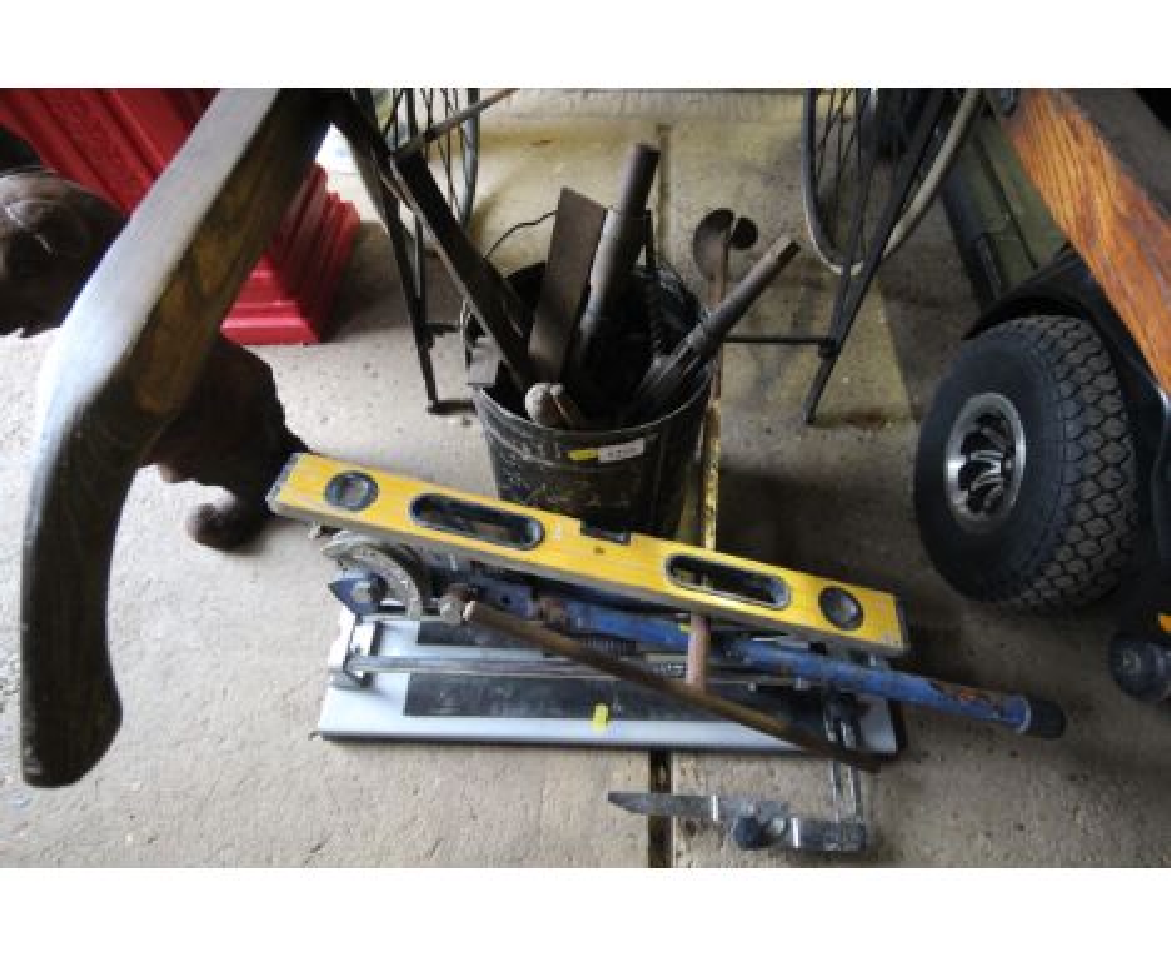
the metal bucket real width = 24 centimetres
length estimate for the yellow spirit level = 62 centimetres
